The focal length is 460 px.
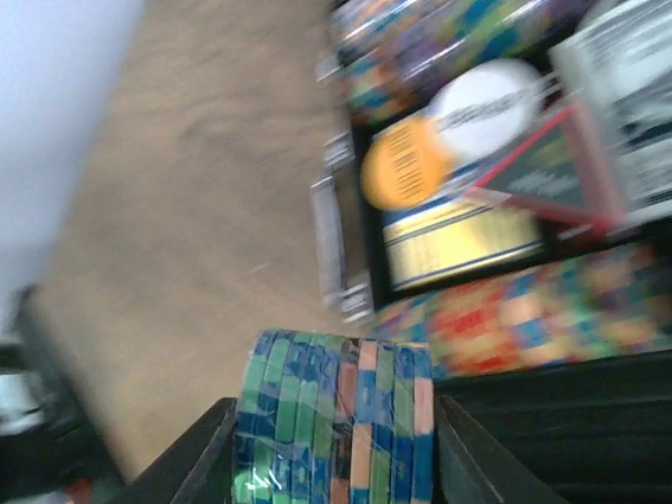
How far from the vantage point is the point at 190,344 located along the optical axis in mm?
372

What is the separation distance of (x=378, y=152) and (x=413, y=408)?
0.624 feet

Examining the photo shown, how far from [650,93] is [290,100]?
24.1 cm

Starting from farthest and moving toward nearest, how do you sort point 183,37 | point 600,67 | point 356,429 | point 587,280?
1. point 183,37
2. point 600,67
3. point 587,280
4. point 356,429

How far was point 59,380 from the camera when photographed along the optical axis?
48.8cm

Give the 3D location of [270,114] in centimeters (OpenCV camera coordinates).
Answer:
(-5.2, -10.9, 36.7)

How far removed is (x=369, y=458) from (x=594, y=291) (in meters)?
0.12

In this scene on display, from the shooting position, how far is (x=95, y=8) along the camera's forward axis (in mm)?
587

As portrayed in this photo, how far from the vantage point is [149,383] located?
39.6 cm

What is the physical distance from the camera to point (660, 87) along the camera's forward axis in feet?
0.58

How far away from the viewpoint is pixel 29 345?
0.55 metres

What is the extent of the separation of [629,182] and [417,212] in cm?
9.1

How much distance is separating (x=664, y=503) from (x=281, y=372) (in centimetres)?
15.2

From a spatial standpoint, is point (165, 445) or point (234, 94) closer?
point (165, 445)

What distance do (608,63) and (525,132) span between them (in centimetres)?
4.0

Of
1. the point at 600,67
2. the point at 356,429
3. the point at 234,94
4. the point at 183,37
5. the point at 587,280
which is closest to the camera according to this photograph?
the point at 356,429

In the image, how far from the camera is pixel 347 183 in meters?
0.30

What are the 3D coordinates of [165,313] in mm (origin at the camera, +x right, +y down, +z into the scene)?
(-150, 54, 401)

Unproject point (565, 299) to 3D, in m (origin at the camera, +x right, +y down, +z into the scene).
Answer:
(0.084, 0.017, 0.171)

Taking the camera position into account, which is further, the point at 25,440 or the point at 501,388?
the point at 25,440

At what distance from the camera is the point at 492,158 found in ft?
0.69

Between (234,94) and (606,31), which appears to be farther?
(234,94)

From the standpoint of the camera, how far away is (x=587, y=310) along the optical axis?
0.543 ft
